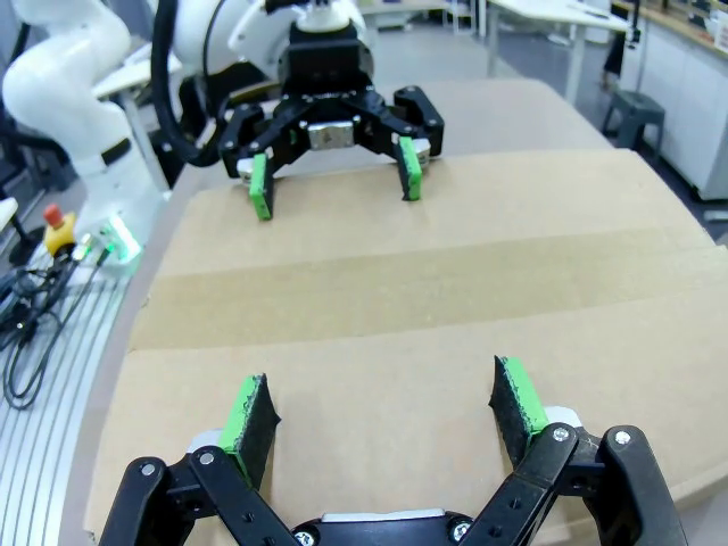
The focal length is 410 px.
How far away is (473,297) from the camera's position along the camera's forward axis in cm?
18.8

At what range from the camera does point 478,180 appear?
25.6 cm

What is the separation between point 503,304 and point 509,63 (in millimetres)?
3386

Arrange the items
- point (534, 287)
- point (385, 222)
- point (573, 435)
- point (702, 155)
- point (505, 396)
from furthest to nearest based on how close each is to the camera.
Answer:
point (702, 155), point (385, 222), point (534, 287), point (505, 396), point (573, 435)

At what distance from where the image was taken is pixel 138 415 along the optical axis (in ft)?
0.503

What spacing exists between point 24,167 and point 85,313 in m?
3.160

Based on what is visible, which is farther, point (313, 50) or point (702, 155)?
point (702, 155)

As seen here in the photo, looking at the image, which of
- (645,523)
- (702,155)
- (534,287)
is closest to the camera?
(645,523)

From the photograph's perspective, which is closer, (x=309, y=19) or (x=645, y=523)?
(x=645, y=523)

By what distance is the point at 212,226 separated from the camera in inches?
9.80

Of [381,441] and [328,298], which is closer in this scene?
[381,441]

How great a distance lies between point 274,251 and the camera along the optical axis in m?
0.226

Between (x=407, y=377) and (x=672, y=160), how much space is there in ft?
7.980

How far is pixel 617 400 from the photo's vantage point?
0.138 m

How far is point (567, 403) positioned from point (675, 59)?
2347 millimetres

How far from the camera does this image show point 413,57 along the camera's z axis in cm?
292.3

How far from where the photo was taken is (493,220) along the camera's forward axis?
0.227 metres

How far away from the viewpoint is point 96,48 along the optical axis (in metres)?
0.427

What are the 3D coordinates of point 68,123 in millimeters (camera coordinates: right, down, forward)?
(-402, -214, 432)

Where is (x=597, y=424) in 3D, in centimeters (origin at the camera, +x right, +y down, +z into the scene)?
(8.8, 5.4, 13.3)

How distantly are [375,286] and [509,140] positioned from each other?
39.8 cm

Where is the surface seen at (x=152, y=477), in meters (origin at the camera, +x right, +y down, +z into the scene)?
(-0.055, 0.051, 0.090)

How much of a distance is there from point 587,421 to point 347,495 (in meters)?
0.092
